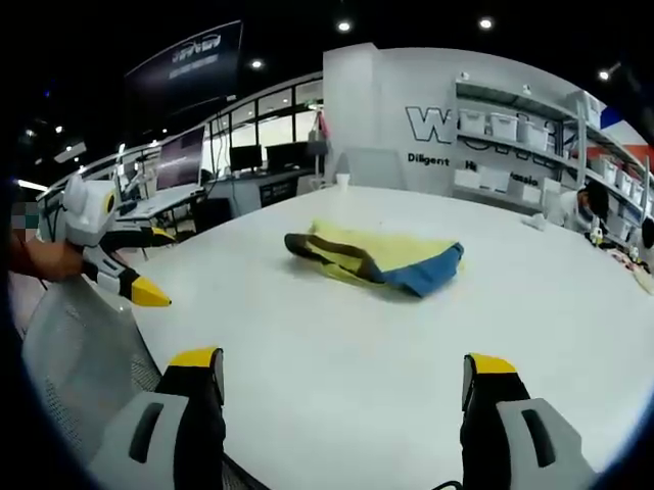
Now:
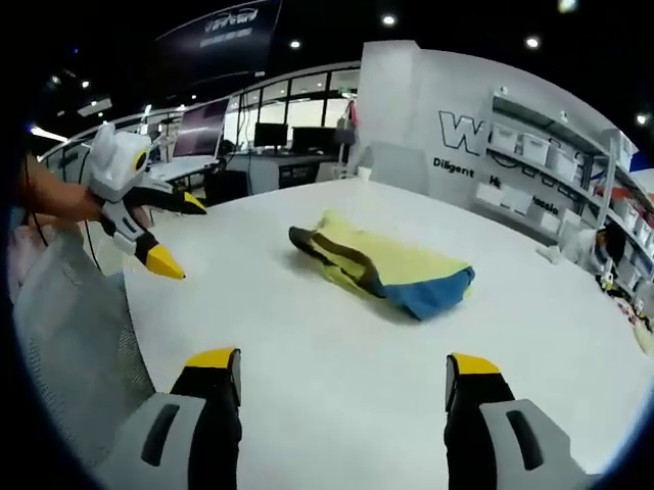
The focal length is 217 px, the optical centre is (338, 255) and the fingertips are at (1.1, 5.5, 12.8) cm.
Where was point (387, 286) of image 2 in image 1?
[385, 272]
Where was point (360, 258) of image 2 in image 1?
[355, 252]
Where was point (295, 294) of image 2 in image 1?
[300, 294]
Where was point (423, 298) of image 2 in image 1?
[420, 276]
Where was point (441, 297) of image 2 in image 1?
[436, 273]
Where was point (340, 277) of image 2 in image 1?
[339, 272]
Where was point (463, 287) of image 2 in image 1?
[455, 262]
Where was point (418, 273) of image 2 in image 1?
[411, 256]
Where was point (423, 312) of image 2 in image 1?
[422, 289]
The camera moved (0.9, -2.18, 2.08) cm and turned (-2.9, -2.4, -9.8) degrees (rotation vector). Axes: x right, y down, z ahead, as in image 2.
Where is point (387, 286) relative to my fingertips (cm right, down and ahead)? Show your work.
In image 1: (385, 272)
Lens distortion: too large to triangulate
Depth: about 28.8 cm
Right of the camera: about 6.7 cm
Down from the camera: about 4.3 cm
Offset = (right, down, depth) - fingertips = (6.7, 4.3, 28.8) - (1.1, 5.5, 12.8) = (5.6, -1.2, 16.0) cm
If I closed now, would that point be between the fingertips? no
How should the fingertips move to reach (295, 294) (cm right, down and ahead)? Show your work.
In image 1: (300, 294)
Lens distortion: small
Without the rotation = (300, 294) rotated by (2.9, 2.4, 9.8) degrees = (304, 276)
Parallax in y = 276 - 294 = -18 px
Pixels from centre = 276 - 255 = 21 px
Depth = (focal length * move down - pixels from centre * move ahead) / parallax = (217 * (-2.18) - 21 * 2.08) / (-18) = (-473.06 - 43.68) / (-18) = -516.74 / (-18) = 28.7 cm
Right of the camera: about -5.8 cm
Down from the camera: about 5.3 cm
Offset = (right, down, depth) - fingertips = (-5.8, 5.3, 28.7) - (1.1, 5.5, 12.8) = (-6.9, -0.2, 15.9) cm
If I closed now, would that point be between the fingertips? no
